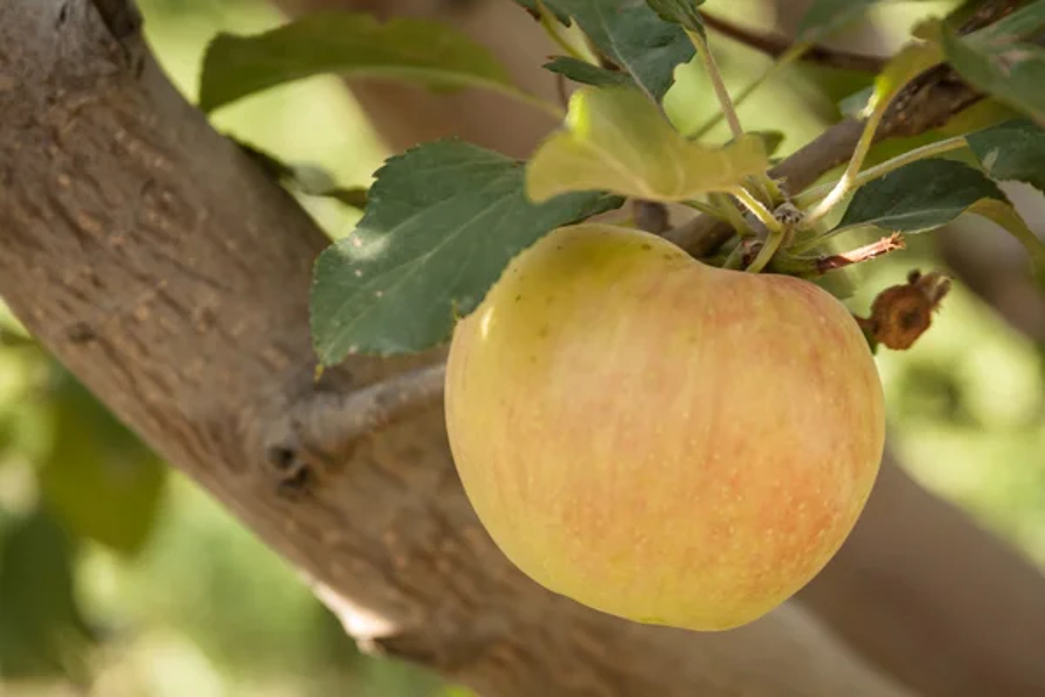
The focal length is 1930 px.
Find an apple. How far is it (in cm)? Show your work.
Position in the image: (662, 427)
Endpoints: (450, 351), (864, 500)
Size in pixels = √((864 − 450)² + (500 − 351)²) = 440 px
Actual size ≈ 7.6 cm
Distance from the camera = focal length × actual size ÷ size in pixels = 1930 × 7.6 ÷ 440 = 33.3 cm
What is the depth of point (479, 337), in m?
0.34
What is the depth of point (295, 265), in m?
0.46
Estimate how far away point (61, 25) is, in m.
0.42
